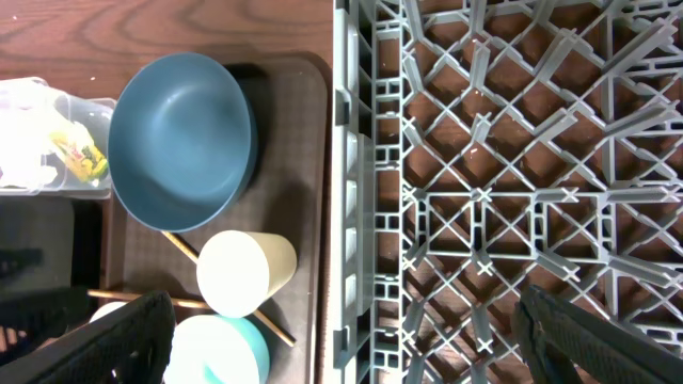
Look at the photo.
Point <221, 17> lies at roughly 434 millimetres from the camera.
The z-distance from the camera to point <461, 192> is 320 millimetres.
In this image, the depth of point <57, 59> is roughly 529 millimetres.
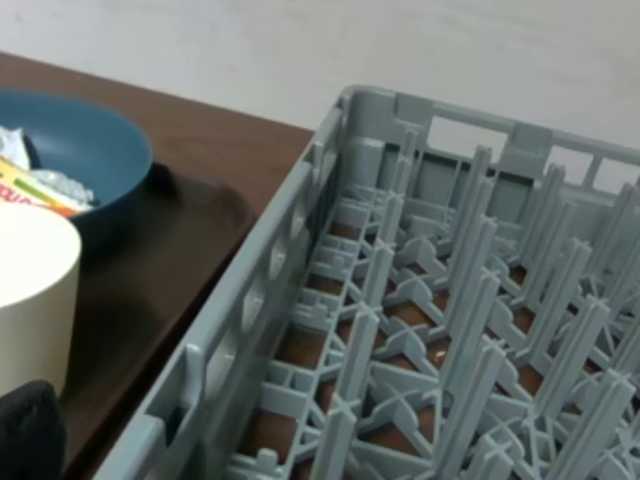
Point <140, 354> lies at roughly 332 millimetres from the camera.
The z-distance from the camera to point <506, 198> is 484 millimetres.
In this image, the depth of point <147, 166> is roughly 404 millimetres.
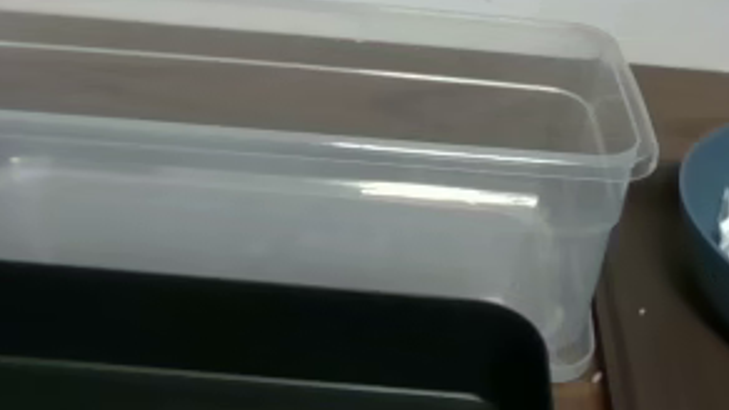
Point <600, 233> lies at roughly 292 millimetres from the camera.
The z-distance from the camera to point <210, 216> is 306 millimetres.
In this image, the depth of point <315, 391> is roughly 317 millimetres.
